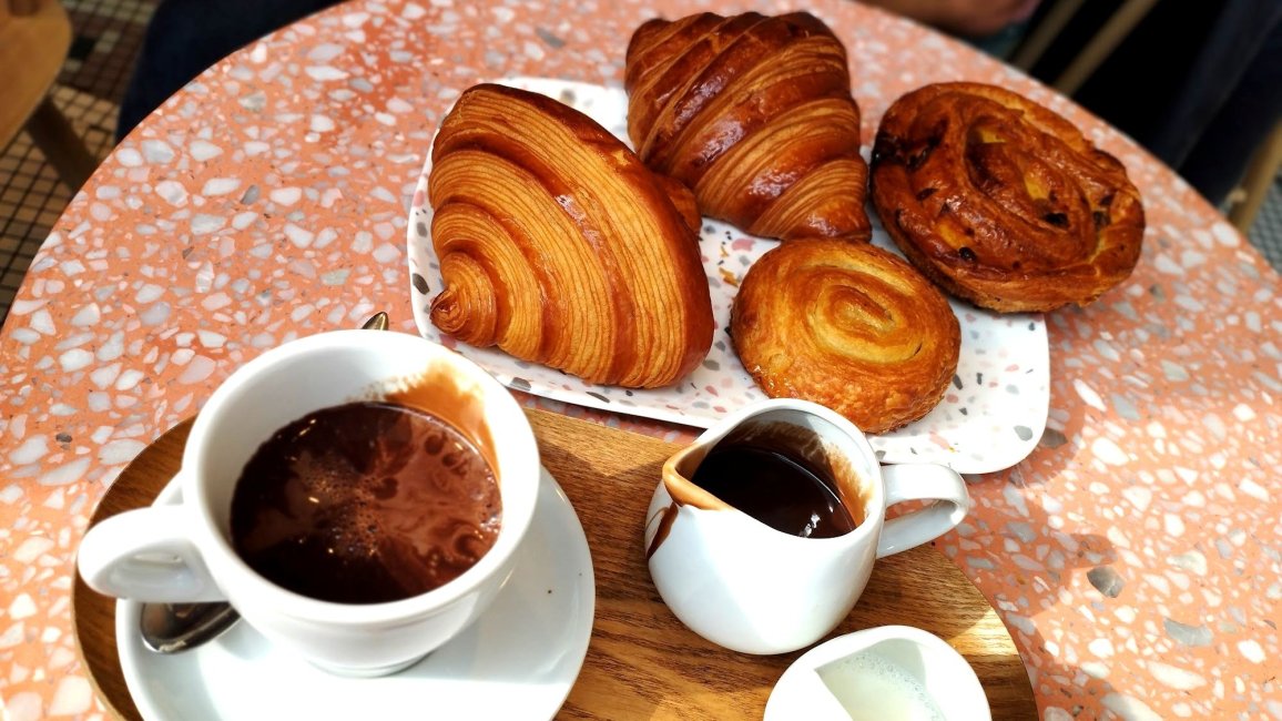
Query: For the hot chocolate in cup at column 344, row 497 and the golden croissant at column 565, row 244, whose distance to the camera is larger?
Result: the golden croissant
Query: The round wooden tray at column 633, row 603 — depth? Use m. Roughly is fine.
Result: about 0.44 metres
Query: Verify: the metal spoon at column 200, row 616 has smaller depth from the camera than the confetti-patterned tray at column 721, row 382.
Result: yes
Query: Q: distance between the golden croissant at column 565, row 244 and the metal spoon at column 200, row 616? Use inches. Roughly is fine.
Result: about 7 inches
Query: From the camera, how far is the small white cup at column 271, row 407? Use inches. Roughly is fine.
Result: about 15 inches
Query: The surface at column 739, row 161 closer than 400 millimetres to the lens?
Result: no
